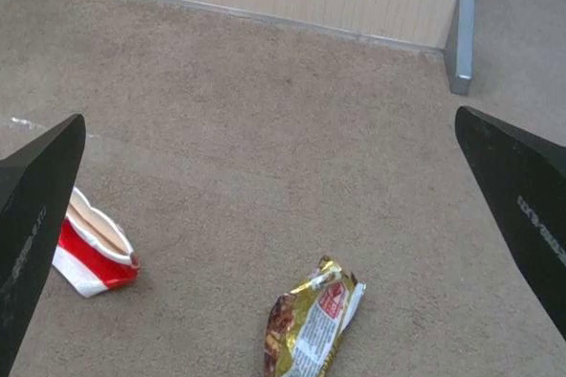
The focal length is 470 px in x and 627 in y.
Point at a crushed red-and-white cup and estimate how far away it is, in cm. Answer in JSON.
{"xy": [90, 246], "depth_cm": 47.7}
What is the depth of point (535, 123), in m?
0.847
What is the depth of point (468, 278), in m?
0.581
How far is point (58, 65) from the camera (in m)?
0.842
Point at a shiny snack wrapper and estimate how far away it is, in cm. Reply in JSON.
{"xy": [305, 342], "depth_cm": 47.0}
